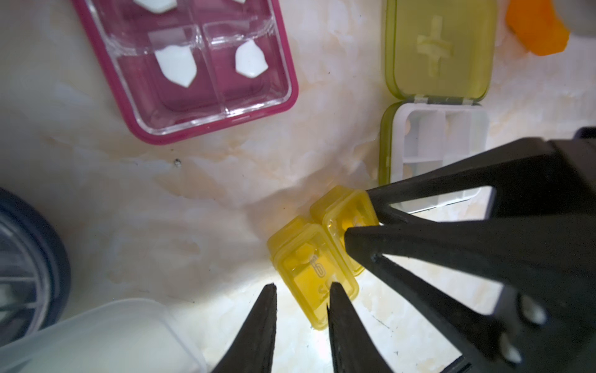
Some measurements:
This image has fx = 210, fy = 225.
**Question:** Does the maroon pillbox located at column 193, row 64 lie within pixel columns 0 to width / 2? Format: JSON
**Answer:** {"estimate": "yes"}

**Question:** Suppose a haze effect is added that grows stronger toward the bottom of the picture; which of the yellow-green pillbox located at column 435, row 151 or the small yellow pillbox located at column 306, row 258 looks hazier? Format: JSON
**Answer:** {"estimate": "the small yellow pillbox"}

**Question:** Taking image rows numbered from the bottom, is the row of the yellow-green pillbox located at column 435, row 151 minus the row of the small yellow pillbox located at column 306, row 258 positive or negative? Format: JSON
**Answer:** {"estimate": "positive"}

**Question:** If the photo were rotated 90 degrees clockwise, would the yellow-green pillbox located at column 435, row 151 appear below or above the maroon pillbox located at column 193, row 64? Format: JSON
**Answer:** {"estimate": "below"}

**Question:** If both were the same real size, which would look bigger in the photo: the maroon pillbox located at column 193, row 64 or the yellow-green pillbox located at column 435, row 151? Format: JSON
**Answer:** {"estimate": "the maroon pillbox"}

